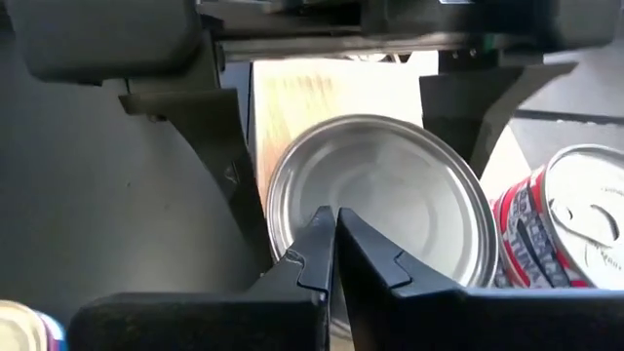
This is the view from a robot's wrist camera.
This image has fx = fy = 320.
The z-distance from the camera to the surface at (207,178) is 30.1 centimeters.
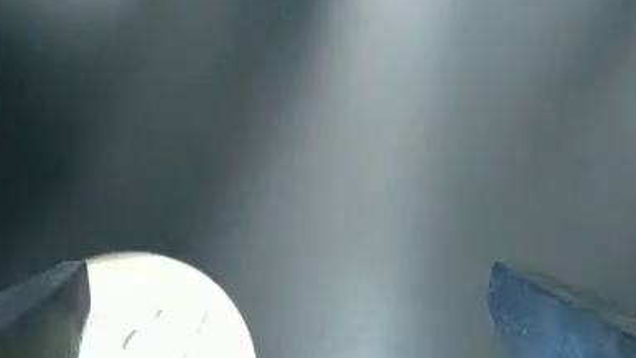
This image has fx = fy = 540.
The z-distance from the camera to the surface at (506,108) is 29.0 centimeters.
